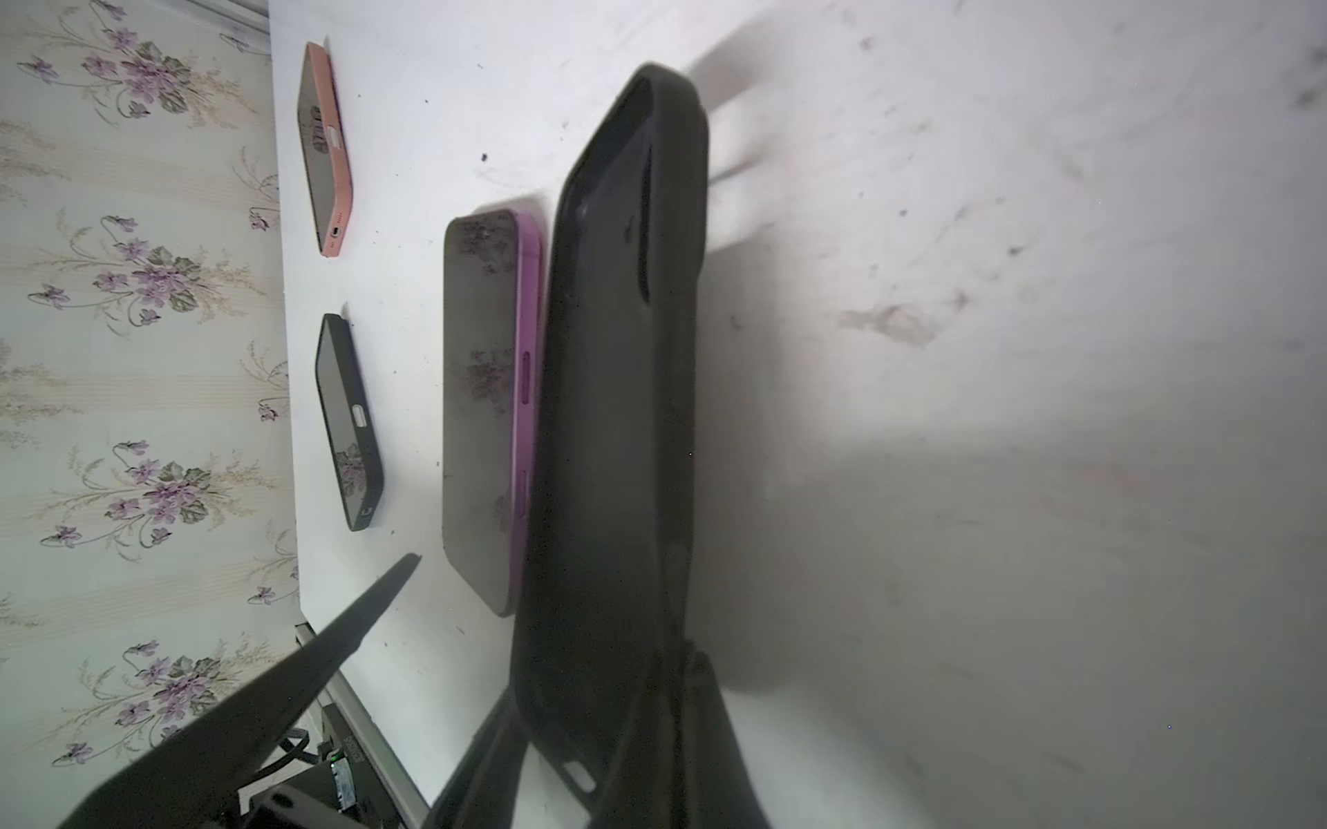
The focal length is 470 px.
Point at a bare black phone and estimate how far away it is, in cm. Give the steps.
Pixel: (356, 461)
Edge pixels: (327, 314), (369, 524)
Size in pixels = sqrt((369 - 327)**2 + (524 - 314)**2) = 214 px
True size ~ 15.4 cm
Depth = focal length * true size / size in pixels = 470 * 15.4 / 214 = 33.8 cm
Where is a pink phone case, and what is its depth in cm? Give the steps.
Pixel: (315, 53)
Edge pixels: (323, 47), (339, 250)
Size in pixels = sqrt((339 - 323)**2 + (250 - 47)**2) = 204 px
True size ~ 15.1 cm
Depth = focal length * true size / size in pixels = 470 * 15.1 / 204 = 34.8 cm
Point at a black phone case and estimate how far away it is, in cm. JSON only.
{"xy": [334, 326], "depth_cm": 35.5}
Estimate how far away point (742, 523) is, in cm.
11.2
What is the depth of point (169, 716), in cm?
53.0
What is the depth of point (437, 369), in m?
0.239
